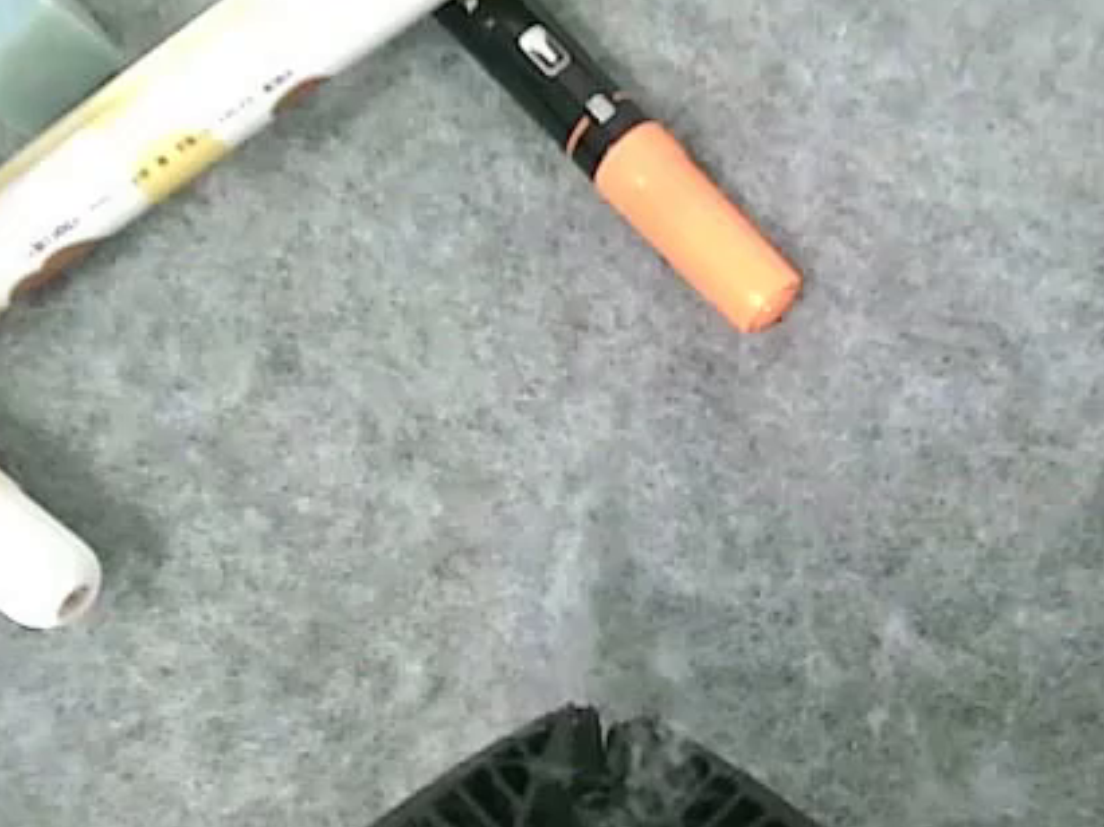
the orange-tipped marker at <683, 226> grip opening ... 1 cm
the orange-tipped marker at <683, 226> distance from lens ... 14 cm
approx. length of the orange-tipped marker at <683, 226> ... 3 cm
